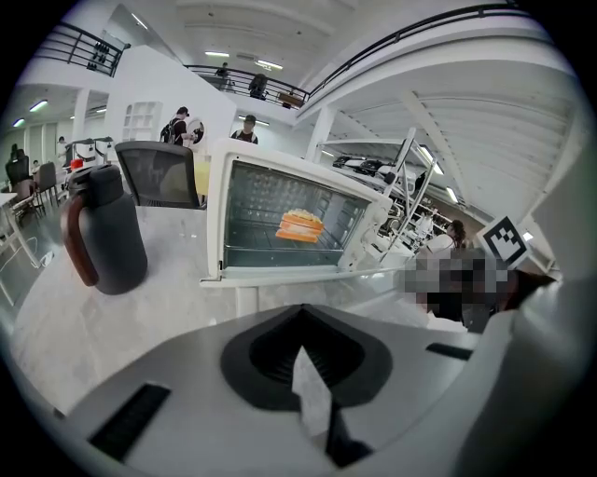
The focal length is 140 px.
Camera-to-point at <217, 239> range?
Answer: 22.3 cm
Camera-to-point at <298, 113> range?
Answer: 371.3 cm
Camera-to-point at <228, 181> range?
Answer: 18.5 cm
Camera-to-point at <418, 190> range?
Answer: 136.2 cm
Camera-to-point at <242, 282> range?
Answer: 27.7 cm
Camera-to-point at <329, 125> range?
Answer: 245.7 cm
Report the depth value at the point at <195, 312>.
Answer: 19.8 cm
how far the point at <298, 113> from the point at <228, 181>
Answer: 529.5 cm
